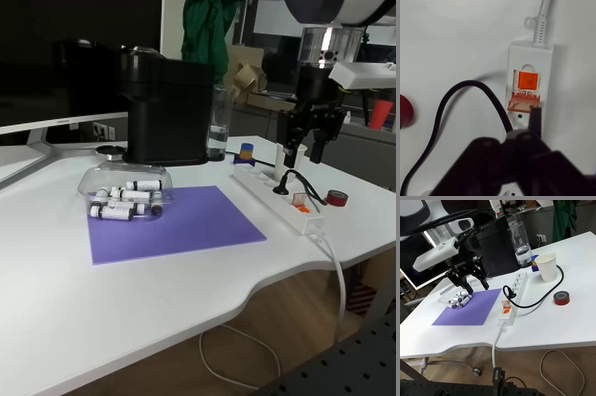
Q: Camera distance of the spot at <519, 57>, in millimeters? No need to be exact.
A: Around 264 millimeters.
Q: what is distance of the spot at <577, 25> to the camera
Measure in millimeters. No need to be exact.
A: Somewhere near 274 millimeters.
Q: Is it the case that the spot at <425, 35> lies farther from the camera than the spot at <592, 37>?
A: yes
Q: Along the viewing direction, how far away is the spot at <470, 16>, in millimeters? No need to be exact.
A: It's 300 millimeters away.
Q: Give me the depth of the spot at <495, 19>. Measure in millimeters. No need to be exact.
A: About 294 millimeters from the camera.
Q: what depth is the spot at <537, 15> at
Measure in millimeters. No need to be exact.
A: I'd estimate 281 millimeters.
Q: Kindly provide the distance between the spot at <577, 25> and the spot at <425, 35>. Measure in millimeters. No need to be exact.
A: The distance is about 185 millimeters.
